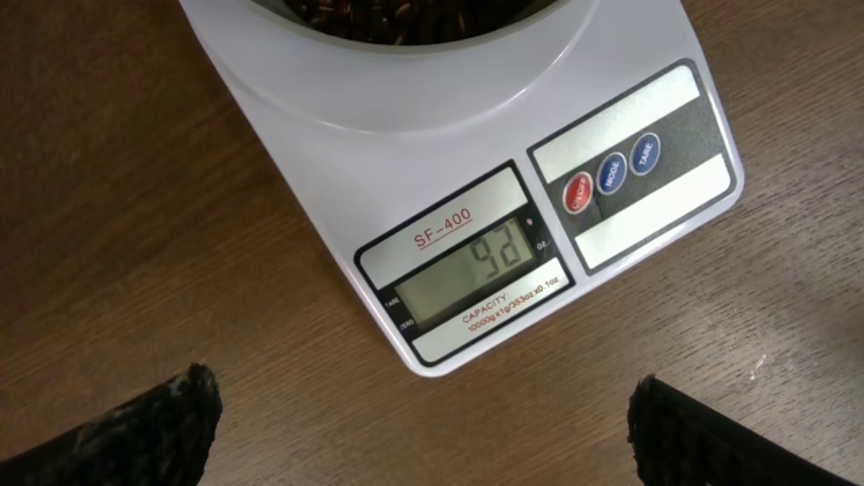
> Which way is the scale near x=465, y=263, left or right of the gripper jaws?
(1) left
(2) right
2
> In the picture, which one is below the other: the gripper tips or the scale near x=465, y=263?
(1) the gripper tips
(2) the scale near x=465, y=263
1
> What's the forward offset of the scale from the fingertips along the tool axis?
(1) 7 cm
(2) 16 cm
1
